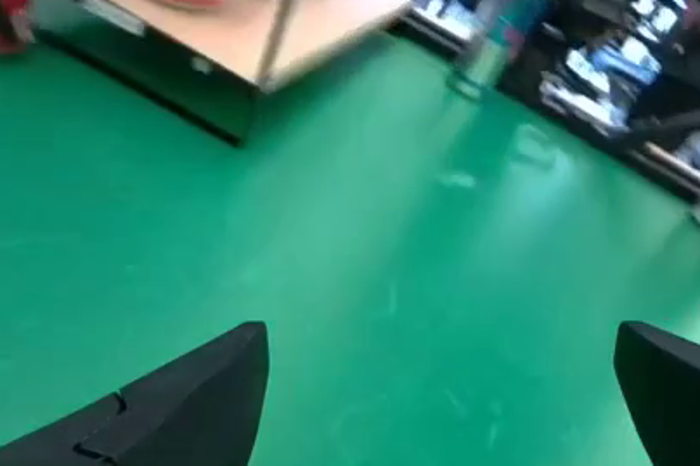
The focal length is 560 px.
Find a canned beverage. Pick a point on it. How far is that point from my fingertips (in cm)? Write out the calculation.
Where the fingertips would meet: at (444, 347), depth ≈ 11.0 cm
Canned beverage: at (515, 0), depth ≈ 58.4 cm
Forward = object depth - fingertip depth = 58.4 - 11.0 = 47.4 cm
Right of the fingertips ≈ 11.9 cm
Down from the fingertips ≈ -27.9 cm
Total distance = sqrt(forward^2 + right^2 + down^2) = sqrt(47.4^2 + 11.9^2 + (-27.9)^2) = 56.3 cm
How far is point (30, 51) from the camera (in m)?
0.335
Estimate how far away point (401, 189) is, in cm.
41.4
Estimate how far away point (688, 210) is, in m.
0.708
